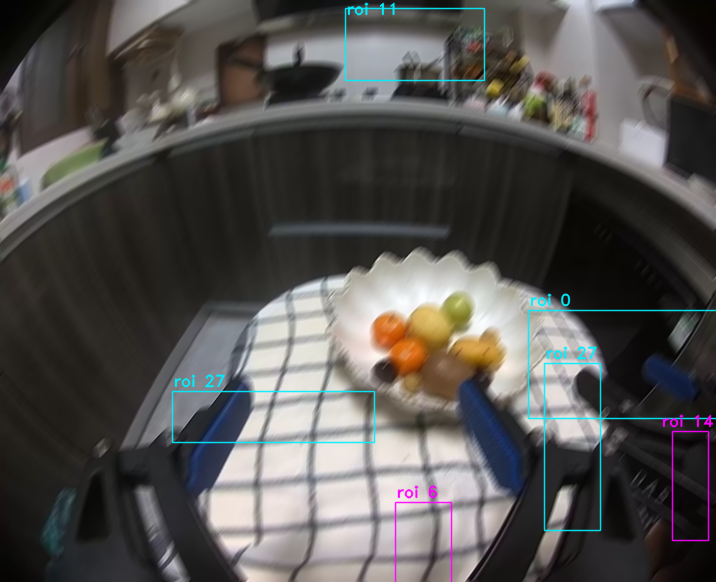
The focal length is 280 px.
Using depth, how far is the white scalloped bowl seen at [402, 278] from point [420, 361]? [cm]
17.3 cm

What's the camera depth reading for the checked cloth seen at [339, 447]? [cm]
About 26.9 cm from the camera.

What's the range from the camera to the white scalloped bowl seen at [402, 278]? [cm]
I'd estimate 45.2 cm.

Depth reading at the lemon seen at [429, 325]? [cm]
Depth: 33.7 cm.

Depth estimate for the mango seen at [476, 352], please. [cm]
About 30.9 cm.

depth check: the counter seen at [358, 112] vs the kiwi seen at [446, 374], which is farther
Probably the counter.

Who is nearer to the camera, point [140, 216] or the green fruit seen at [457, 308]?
Going with the green fruit seen at [457, 308].

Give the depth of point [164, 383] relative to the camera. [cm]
About 83.4 cm from the camera.

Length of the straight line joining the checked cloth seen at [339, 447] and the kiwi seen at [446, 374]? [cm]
~14.1 cm

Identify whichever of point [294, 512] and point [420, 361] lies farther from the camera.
The more distant is point [420, 361].

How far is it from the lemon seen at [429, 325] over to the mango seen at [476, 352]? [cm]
My estimate is 6.9 cm.

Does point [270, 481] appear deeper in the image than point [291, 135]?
no

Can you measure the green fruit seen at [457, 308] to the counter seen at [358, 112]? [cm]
I get 59.2 cm.

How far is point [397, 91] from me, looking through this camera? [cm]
About 72.9 cm.

